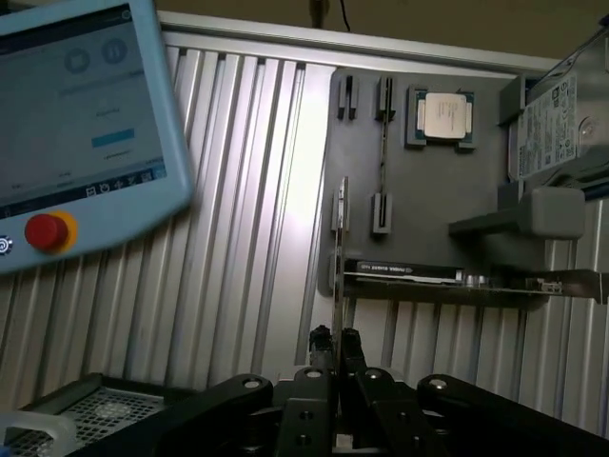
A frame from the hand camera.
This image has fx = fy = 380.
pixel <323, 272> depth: 35 centimetres
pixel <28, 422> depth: 21 centimetres
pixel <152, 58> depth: 32 centimetres
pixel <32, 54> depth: 34 centimetres
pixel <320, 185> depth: 36 centimetres
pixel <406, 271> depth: 27 centimetres
